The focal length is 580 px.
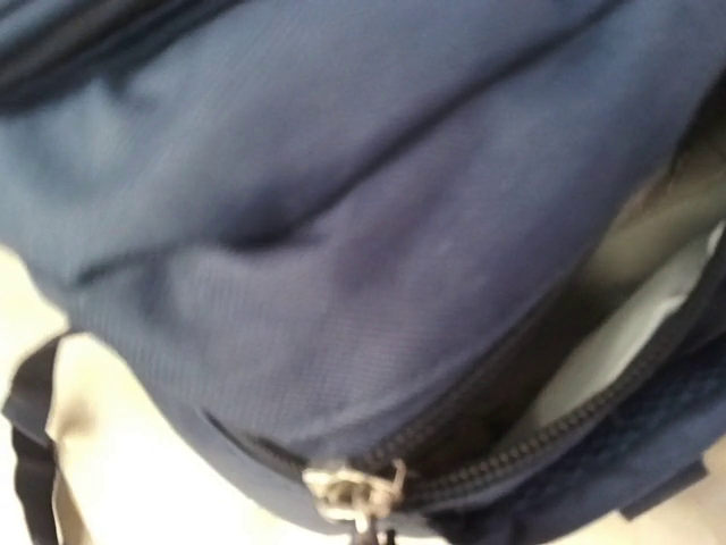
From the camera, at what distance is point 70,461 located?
0.848 ft

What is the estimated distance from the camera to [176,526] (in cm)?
21.7

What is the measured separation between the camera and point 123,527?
8.96 inches

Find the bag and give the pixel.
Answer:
(340, 228)

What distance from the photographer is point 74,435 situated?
265 millimetres

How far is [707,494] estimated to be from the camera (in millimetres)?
150

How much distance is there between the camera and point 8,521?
9.82 inches
